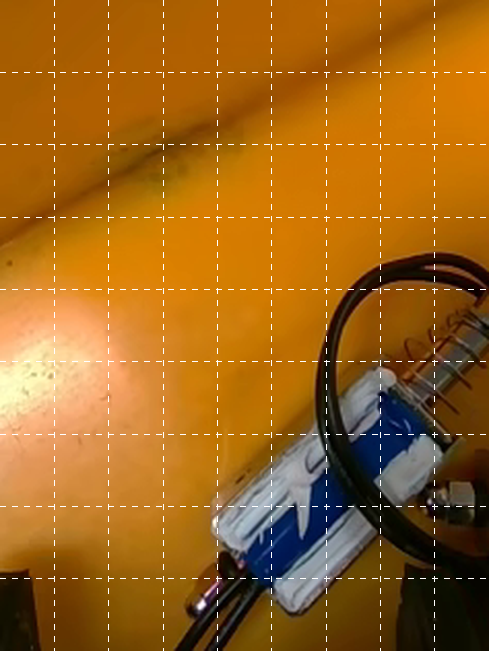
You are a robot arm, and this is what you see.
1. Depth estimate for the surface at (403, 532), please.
Around 10.7 cm.
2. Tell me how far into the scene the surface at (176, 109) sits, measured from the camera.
Its depth is about 10.7 cm.
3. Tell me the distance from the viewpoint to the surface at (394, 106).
It's 12.3 cm away.
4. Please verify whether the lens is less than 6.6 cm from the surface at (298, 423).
No
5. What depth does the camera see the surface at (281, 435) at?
About 11.7 cm from the camera.
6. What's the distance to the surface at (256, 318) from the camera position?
It's about 11.8 cm away.
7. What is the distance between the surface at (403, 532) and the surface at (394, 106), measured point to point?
Estimated: 6.2 cm.
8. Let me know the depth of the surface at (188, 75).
The surface at (188, 75) sits about 9.9 cm away.
